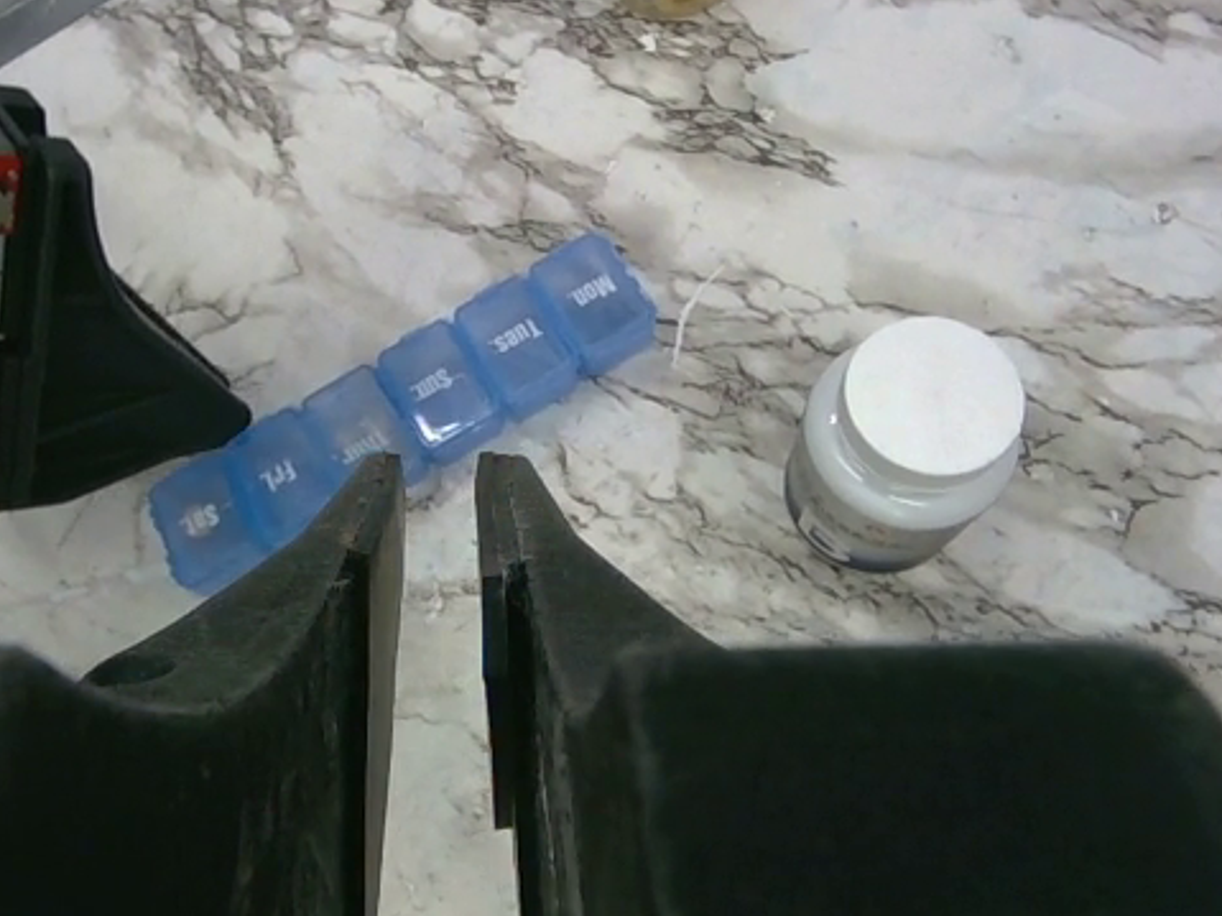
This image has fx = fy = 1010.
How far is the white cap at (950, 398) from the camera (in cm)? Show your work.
Physical size: about 3.9 cm
Edges: (843, 398), (1024, 398)
Apparent size = 1024 - 843 = 181 px
Distance from the camera = focal length * physical size / apparent size = 1010 * 3.9 / 181 = 21.8 cm
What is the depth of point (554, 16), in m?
0.396
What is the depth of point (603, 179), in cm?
36.3
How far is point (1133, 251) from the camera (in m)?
0.318
